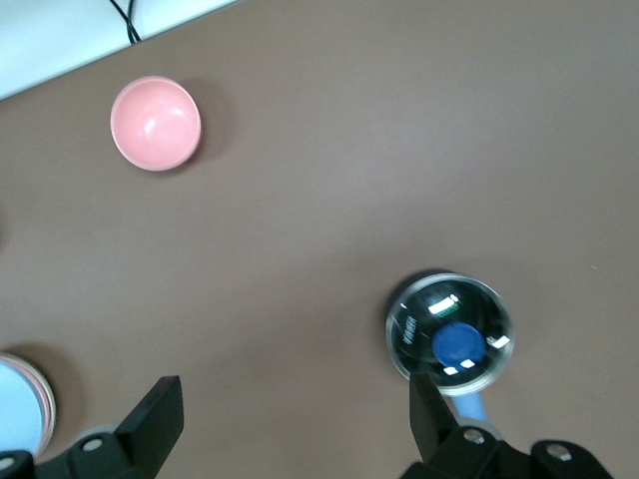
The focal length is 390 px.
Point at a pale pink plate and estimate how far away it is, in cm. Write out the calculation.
Position in the image: (156, 125)
Opposite edges: (155, 77), (155, 170)
Size in pixels = 170 - 77 = 93 px
Physical size: about 14.0 cm
Distance from the camera = focal length * physical size / size in pixels = 390 * 14.0 / 93 = 58.7 cm
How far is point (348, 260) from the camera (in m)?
0.62
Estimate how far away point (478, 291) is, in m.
0.54
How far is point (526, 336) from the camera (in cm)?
61.6
